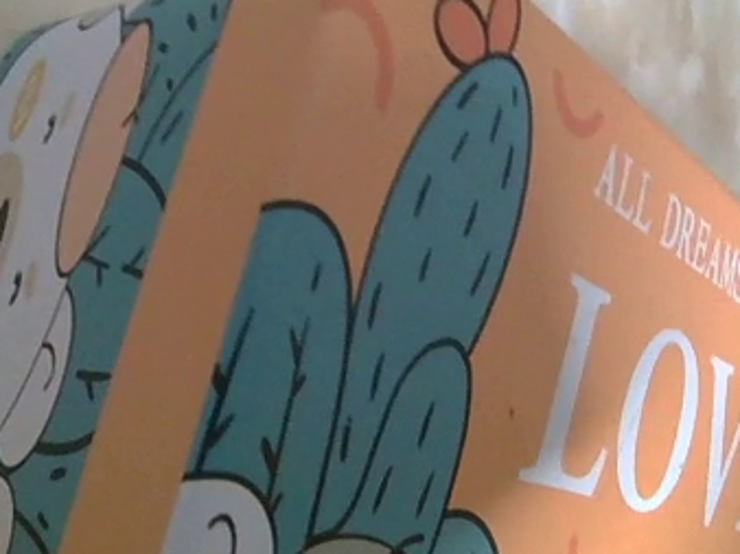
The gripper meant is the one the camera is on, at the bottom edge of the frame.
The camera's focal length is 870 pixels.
Operator: What left/right and up/down correction puts the tin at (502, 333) dead ahead of the jaws?
A: right by 1.9 centimetres and up by 2.3 centimetres
B: right by 1.9 centimetres and down by 2.3 centimetres
Robot: A
Operator: How far should the end effector advance along its axis to be level with the tin?
Robot: 0.7 centimetres
